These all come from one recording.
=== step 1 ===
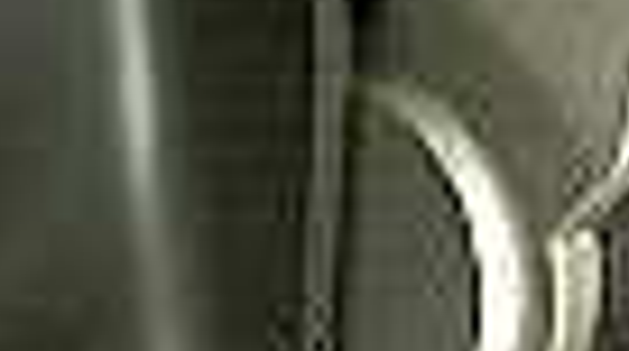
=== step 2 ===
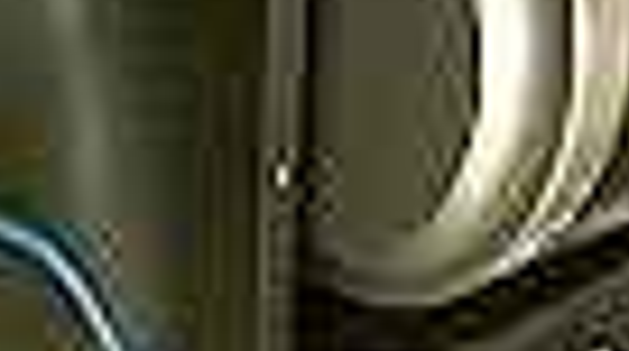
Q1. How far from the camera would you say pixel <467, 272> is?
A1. Roughly 179 mm

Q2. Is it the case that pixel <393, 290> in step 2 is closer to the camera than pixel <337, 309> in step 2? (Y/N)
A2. Y

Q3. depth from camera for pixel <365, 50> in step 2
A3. Roughly 179 mm

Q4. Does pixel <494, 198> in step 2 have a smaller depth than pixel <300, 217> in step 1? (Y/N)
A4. Y

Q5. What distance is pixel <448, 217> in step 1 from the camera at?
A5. Roughly 202 mm

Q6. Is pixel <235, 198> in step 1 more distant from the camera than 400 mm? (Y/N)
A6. N

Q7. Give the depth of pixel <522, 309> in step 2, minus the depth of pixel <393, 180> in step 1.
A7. 79 mm

